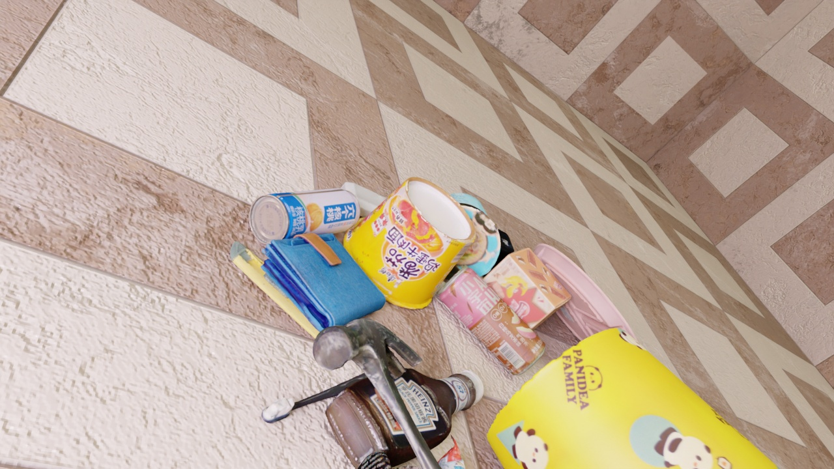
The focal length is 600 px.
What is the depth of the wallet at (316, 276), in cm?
61.1
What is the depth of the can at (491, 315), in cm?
76.6
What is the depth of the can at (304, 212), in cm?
66.8
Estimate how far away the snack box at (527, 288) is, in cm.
82.4
